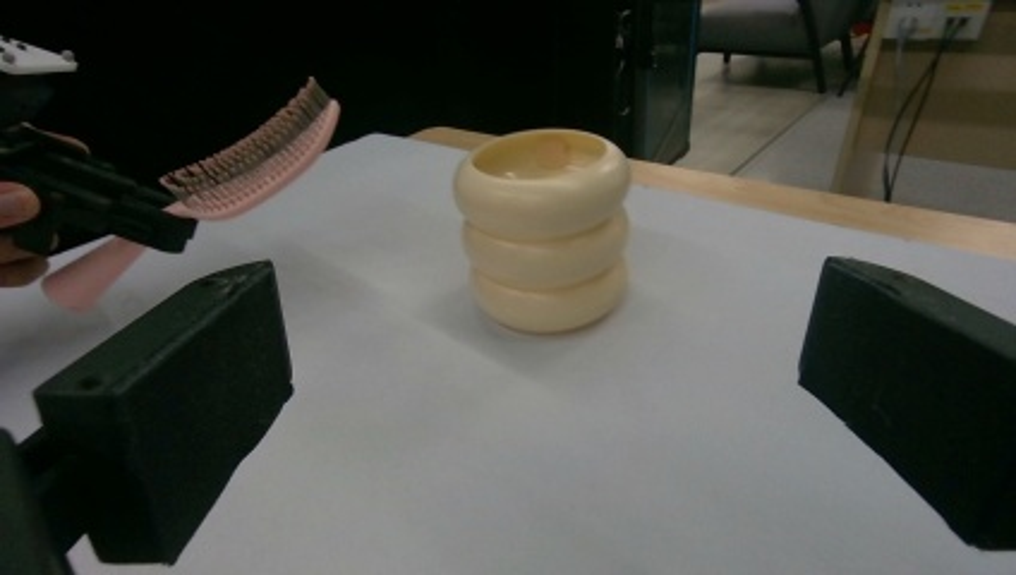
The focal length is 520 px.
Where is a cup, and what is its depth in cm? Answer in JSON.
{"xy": [545, 228], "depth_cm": 27.6}
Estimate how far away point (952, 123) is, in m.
1.185
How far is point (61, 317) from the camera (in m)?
0.395
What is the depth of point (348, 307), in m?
0.365
